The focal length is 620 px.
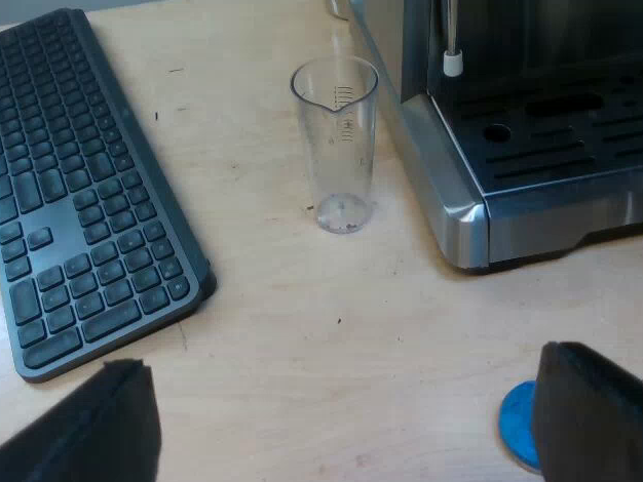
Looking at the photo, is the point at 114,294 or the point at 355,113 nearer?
the point at 355,113

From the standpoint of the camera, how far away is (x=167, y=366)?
0.383 m

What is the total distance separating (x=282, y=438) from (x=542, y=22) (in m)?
0.325

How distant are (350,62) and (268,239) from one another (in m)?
0.136

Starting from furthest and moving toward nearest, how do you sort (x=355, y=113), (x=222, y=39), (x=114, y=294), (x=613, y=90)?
(x=222, y=39)
(x=613, y=90)
(x=114, y=294)
(x=355, y=113)

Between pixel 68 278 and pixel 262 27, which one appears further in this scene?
pixel 262 27

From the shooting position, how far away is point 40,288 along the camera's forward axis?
41.6cm

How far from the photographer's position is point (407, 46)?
43.1 cm

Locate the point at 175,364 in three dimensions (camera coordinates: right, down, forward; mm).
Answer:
(-90, 76, 384)

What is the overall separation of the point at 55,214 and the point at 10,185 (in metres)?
0.060

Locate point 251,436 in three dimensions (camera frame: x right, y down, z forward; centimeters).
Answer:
(-4.0, 11.0, 34.9)

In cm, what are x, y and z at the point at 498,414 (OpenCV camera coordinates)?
(9.9, 9.8, 34.7)

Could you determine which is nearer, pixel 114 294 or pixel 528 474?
pixel 528 474

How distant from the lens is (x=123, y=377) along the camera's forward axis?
4.09 inches

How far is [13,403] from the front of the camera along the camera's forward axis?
374 mm

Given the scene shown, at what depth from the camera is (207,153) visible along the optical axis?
517 millimetres

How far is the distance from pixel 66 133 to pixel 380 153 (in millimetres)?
257

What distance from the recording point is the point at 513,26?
0.430m

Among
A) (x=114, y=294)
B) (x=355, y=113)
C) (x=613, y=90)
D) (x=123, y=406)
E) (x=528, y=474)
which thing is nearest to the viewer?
(x=123, y=406)

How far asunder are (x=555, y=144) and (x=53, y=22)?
1.669 feet

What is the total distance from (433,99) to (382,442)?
24.4cm

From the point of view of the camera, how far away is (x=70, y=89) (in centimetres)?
56.0

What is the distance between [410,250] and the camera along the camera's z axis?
0.431 meters
